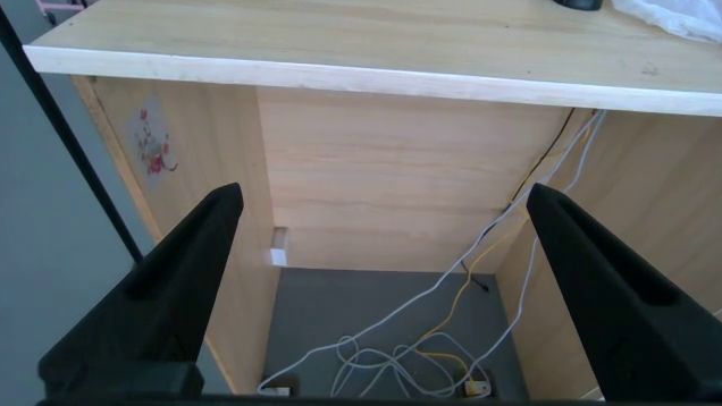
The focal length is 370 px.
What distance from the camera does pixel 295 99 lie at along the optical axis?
82.6cm

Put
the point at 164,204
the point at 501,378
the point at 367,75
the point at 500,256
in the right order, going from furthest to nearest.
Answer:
the point at 500,256 > the point at 501,378 > the point at 164,204 > the point at 367,75

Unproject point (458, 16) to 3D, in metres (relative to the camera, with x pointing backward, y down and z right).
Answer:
(-0.356, -0.174, 0.091)

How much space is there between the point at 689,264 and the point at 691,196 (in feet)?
0.369

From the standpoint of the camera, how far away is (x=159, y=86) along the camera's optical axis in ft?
1.294

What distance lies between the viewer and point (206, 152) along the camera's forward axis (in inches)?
20.86

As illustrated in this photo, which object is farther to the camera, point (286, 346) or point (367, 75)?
point (286, 346)

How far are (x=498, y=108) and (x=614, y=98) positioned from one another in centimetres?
62.1

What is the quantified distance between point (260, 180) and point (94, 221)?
0.797 meters

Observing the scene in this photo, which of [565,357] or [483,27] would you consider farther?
[565,357]

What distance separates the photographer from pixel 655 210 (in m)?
0.691

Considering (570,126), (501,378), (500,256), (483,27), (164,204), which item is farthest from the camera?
(500,256)

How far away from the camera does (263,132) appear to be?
34.63 inches

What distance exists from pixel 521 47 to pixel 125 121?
344mm

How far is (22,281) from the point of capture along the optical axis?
1.149 m

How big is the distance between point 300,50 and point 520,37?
7.55 inches

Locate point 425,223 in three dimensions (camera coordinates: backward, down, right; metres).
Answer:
(-1.115, 0.063, 0.190)

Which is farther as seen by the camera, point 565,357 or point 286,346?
point 286,346

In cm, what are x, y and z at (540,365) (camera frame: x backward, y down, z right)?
(-101.4, 44.1, 48.7)

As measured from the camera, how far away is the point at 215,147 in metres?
0.568

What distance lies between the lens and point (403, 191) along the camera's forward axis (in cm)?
102.3

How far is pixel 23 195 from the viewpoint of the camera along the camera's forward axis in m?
1.312

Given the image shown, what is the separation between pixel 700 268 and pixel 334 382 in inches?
33.54
